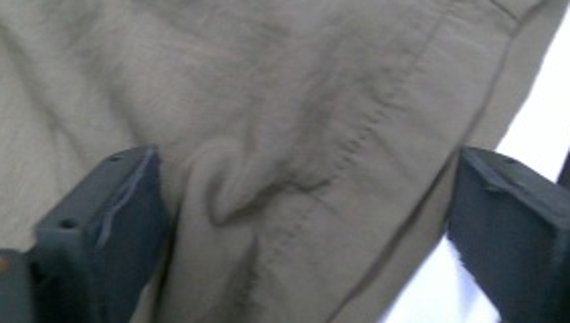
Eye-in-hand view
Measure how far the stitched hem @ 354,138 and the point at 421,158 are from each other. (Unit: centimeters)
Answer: around 1.8 centimeters
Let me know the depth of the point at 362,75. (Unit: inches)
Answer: around 4.7 inches
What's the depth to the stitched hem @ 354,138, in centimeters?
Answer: around 11.6 centimeters
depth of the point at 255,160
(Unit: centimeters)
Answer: around 11.1 centimeters
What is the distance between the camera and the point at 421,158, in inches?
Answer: around 4.5 inches
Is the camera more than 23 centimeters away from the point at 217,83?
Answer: no
